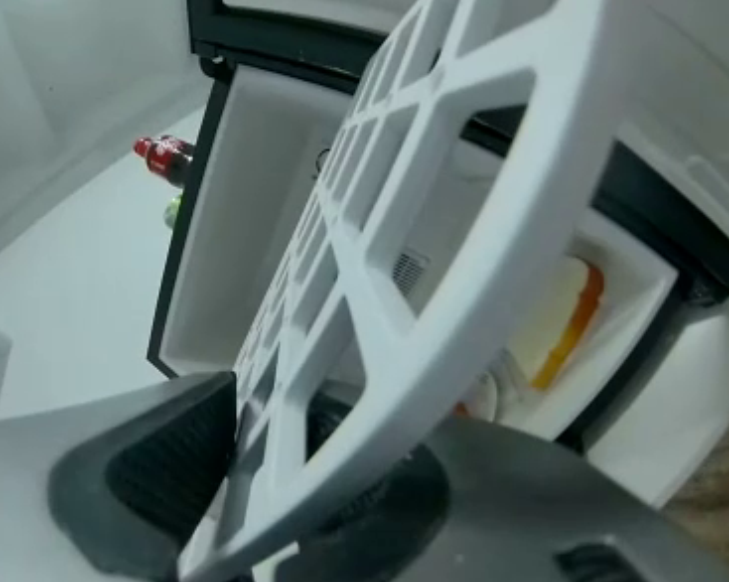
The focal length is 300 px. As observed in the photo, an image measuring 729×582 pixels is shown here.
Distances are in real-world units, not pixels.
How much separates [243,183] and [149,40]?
262.8 cm

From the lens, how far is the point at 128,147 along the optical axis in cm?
140.1

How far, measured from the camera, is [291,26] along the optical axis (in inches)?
5.35

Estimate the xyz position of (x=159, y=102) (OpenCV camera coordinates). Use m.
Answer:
(-1.533, -1.476, 1.662)

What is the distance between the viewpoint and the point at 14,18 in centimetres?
44.8

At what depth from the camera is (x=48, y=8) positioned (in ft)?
1.953

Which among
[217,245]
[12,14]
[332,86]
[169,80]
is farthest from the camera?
[169,80]

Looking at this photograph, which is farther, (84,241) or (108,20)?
(108,20)

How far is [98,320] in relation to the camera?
79.1 centimetres

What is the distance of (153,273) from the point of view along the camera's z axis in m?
0.932

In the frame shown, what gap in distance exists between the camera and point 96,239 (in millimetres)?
915

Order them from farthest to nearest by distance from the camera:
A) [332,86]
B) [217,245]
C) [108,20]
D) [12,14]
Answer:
[108,20] → [12,14] → [217,245] → [332,86]

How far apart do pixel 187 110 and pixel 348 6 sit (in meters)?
2.384

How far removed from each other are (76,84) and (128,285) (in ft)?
5.778

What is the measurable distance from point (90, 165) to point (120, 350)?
141.6 cm

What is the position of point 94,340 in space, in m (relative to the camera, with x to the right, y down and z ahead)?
(-0.887, 0.221, 0.761)

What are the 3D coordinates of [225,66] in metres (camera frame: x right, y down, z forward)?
(-0.110, -0.196, 0.195)

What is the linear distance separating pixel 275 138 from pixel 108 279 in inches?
40.44

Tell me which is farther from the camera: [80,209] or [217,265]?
[80,209]

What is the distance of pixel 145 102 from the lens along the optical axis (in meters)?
1.604

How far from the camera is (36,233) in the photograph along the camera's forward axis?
830 mm

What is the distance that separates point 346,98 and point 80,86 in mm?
2451

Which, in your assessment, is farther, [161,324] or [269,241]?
[269,241]
